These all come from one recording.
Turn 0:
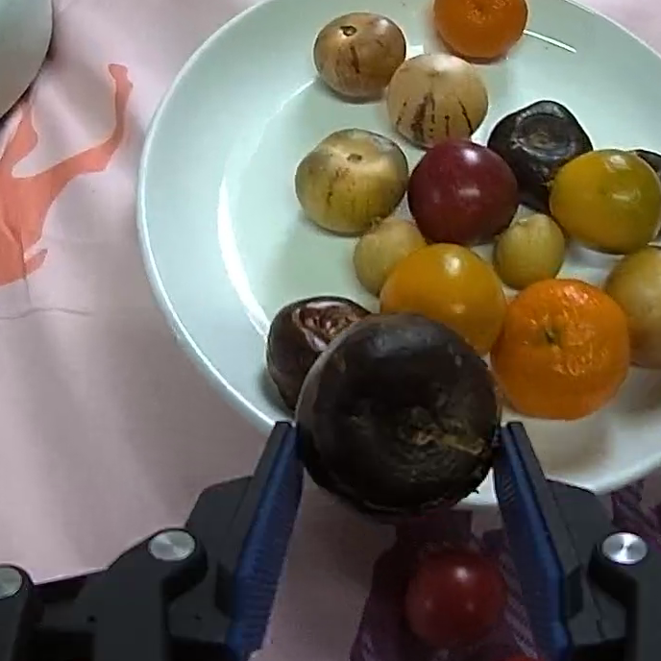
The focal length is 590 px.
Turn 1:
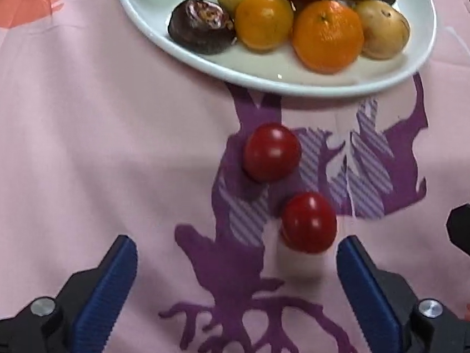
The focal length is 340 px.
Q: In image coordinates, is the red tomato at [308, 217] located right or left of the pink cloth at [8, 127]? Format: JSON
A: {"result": "right"}
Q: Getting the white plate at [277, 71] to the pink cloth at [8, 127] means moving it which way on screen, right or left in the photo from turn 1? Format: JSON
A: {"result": "left"}
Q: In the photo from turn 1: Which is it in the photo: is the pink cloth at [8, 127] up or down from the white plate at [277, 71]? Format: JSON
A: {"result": "down"}
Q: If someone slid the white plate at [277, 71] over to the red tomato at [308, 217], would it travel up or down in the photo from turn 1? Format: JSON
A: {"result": "down"}
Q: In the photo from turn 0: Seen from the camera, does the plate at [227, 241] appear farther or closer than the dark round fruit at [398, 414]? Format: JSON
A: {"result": "farther"}
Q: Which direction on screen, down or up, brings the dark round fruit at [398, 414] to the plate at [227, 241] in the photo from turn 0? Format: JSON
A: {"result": "up"}
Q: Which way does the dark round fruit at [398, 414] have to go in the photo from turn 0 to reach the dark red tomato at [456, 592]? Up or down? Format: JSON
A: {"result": "down"}
